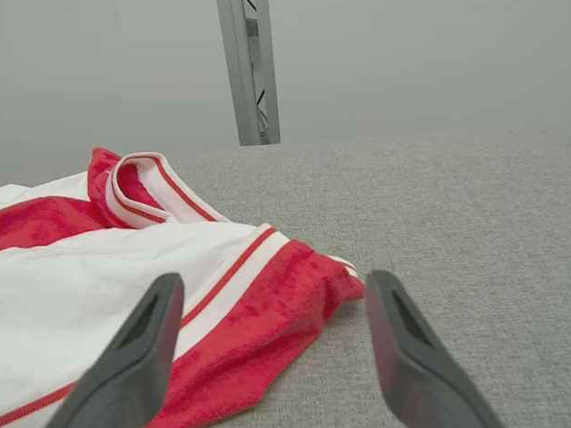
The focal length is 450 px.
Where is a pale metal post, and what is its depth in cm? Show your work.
Position in the image: (241, 16)
Edges: (218, 13), (267, 7)
Span in the image = sqrt((267 - 218)^2 + (13 - 7)^2) = 49 px
Physical span: about 6.6 cm
Distance = focal length * physical span / span in the image = 450 * 6.6 / 49 = 60.6 cm
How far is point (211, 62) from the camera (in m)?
0.637
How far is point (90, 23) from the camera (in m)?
0.610
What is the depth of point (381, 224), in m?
0.277
